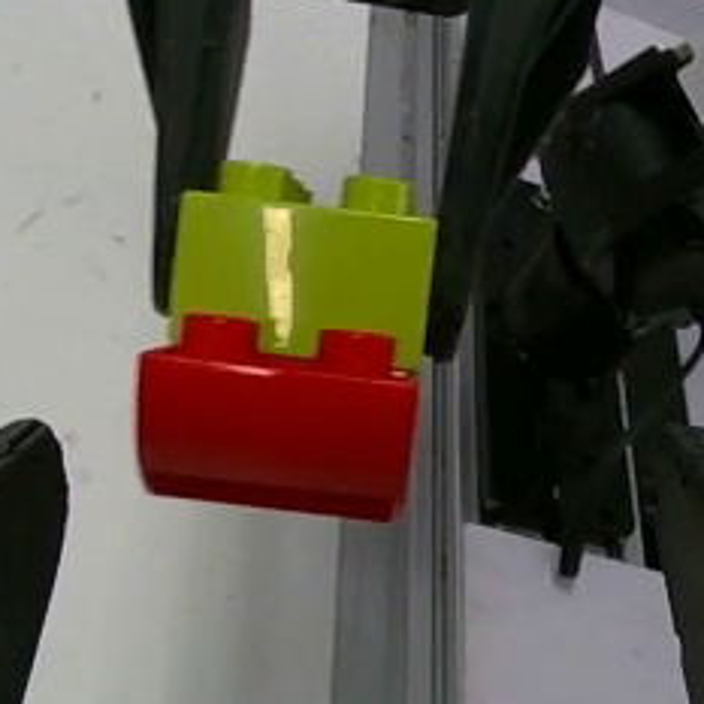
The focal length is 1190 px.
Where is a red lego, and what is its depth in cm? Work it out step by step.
Position in the image: (249, 427)
Endpoints: (138, 399), (411, 431)
Size in the image = sqrt((411 - 138)**2 + (431 - 399)**2) = 275 px
Actual size ~ 3.1 cm
Depth = focal length * actual size / size in the image = 1190 * 3.1 / 275 = 13.4 cm
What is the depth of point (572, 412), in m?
0.530
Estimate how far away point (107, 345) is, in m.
0.466
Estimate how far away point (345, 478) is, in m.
0.138
